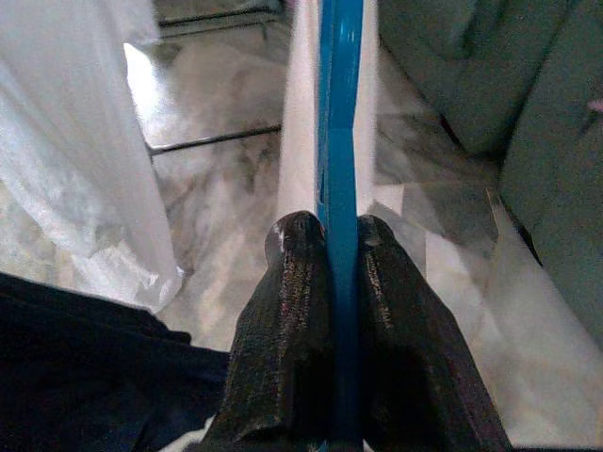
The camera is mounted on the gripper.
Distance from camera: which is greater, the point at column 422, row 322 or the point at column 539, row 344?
The point at column 539, row 344 is the farther one.
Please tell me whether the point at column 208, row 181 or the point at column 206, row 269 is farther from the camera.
The point at column 208, row 181, it's more distant.
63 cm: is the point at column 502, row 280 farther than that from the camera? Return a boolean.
true
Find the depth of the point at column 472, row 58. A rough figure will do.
Depth: 87 cm.
